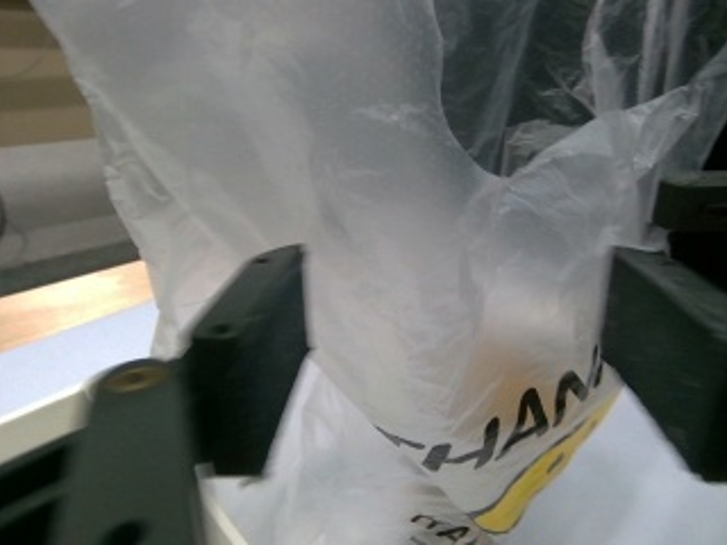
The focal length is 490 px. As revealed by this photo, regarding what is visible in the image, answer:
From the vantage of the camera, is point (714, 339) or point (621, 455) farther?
point (621, 455)

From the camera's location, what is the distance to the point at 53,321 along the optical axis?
419 millimetres

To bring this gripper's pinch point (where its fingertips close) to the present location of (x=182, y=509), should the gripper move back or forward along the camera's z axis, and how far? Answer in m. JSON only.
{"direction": "back", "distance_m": 0.061}

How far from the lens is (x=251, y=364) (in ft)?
0.256

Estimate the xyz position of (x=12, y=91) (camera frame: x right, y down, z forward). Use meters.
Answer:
(-0.841, -0.436, 1.259)

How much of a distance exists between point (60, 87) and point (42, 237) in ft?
1.531

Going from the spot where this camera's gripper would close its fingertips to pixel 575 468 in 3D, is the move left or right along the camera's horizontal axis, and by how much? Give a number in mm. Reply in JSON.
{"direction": "right", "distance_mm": 134}

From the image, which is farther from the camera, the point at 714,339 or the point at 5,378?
the point at 5,378

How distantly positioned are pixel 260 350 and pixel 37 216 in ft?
6.054

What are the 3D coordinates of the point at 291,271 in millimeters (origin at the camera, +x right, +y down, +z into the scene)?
(-14, 0, 98)

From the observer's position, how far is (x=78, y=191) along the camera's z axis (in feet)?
5.845

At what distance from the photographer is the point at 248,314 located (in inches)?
3.17

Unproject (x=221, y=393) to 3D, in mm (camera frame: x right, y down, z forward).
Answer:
(-21, 18, 75)

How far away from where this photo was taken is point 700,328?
0.071 m

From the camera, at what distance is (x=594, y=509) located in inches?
12.49

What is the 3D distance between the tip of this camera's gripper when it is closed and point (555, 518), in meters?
0.275

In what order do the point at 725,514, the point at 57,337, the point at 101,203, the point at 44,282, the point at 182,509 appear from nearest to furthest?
1. the point at 182,509
2. the point at 725,514
3. the point at 57,337
4. the point at 44,282
5. the point at 101,203

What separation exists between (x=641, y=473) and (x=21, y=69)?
150.2cm

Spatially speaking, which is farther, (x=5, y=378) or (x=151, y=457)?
(x=5, y=378)

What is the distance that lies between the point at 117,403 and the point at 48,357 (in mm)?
357

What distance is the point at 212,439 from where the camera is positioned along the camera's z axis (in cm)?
7.7

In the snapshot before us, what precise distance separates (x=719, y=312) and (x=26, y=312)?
19.00 inches

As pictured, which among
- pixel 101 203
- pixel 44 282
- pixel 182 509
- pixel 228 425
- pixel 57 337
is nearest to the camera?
pixel 182 509

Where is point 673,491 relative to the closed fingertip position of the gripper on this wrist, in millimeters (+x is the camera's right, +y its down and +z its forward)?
(204, 156, 224)

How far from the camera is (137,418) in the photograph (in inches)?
2.48

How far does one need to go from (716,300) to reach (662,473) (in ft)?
1.142

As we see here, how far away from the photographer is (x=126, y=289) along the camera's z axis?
46.2cm
